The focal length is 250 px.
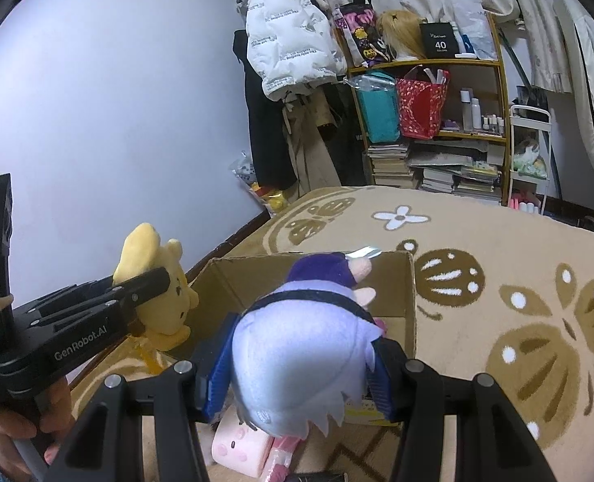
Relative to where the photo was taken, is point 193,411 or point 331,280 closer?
point 193,411

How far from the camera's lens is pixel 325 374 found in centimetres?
7.7

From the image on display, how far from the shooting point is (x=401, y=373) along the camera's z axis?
7.0 cm

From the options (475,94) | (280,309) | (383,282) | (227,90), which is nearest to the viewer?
(280,309)

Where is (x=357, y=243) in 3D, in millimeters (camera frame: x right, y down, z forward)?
(105, 4, 432)

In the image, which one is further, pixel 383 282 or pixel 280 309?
pixel 383 282

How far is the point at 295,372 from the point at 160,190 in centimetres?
117.4

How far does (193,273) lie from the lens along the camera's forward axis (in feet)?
4.045

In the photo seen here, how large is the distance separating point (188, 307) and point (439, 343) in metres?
0.271

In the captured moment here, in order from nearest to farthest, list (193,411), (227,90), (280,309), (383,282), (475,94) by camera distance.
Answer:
(193,411) → (280,309) → (383,282) → (475,94) → (227,90)

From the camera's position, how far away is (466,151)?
896 millimetres

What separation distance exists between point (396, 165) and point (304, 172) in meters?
0.452

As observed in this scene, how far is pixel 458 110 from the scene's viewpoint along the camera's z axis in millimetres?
864

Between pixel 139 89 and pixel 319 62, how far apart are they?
0.788m

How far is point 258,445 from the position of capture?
169 millimetres

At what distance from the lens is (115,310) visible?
0.102 metres

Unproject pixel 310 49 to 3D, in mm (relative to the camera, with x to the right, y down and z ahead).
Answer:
(47, -705, 726)

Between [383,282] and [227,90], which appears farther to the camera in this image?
[227,90]

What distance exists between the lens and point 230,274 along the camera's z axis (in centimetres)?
32.3

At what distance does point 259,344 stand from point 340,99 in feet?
4.394

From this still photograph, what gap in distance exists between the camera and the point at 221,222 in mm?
1313

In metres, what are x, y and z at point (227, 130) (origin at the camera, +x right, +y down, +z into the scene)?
(-0.357, -0.578, 1.184)

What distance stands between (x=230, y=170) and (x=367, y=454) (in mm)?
1302
